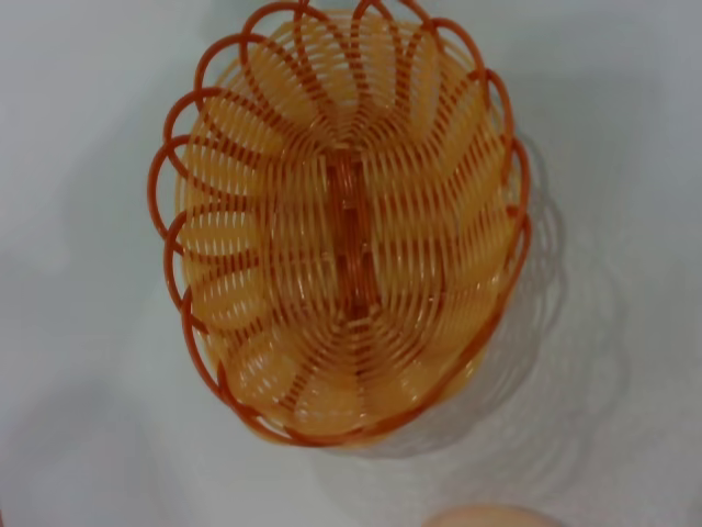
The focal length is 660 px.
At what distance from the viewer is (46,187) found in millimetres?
338

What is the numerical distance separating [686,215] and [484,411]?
0.374 ft

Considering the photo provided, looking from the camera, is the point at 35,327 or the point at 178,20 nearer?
the point at 35,327

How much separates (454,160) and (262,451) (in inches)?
5.43

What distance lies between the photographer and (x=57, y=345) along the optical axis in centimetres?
30.0

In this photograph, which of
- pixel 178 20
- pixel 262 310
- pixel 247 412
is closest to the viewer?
pixel 247 412

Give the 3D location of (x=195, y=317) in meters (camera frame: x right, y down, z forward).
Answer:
(-0.059, 0.019, 0.243)

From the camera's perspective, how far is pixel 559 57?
311 mm

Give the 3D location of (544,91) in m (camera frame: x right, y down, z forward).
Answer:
(0.085, -0.079, 0.305)

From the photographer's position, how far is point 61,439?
28.1cm

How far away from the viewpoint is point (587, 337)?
0.257 m

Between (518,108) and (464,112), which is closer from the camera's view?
(464,112)

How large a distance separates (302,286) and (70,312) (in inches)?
4.56

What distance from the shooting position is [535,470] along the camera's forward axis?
241 mm

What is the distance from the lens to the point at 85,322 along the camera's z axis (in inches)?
11.89

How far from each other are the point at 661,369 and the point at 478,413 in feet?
0.226

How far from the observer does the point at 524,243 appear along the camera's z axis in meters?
0.269
